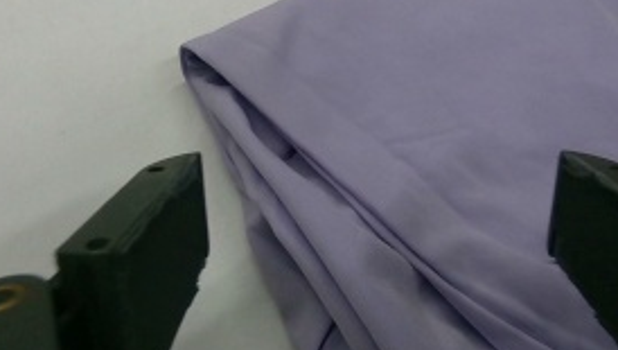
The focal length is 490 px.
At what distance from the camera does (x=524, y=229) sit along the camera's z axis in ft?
0.406

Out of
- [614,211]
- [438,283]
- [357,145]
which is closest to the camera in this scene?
[614,211]

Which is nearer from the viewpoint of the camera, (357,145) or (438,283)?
(438,283)

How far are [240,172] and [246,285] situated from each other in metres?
0.030

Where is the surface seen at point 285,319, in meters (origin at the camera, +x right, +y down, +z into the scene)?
(-0.006, 0.037, 0.130)

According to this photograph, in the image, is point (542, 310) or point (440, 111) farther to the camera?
point (440, 111)

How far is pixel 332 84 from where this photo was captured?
0.142m

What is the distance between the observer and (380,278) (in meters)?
0.108

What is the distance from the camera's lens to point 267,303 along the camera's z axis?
0.431 feet

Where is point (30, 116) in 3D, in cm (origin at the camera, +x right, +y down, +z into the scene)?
(-8.1, -1.7, 14.7)

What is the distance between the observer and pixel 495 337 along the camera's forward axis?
0.350 ft

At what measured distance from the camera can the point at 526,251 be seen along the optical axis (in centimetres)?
12.0

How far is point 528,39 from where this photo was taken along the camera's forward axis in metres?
0.162

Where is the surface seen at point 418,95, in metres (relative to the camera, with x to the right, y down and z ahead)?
(0.033, -0.024, 0.145)

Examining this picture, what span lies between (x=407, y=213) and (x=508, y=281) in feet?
0.092

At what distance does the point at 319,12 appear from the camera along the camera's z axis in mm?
157

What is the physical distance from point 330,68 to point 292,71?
0.039ft

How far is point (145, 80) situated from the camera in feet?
0.517

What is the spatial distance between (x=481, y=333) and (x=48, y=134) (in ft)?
0.420

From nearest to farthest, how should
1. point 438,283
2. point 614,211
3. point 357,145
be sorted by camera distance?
point 614,211 → point 438,283 → point 357,145

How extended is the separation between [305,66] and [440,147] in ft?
0.151

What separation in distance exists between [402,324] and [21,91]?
0.423 feet

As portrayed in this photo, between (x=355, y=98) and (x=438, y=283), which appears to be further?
(x=355, y=98)
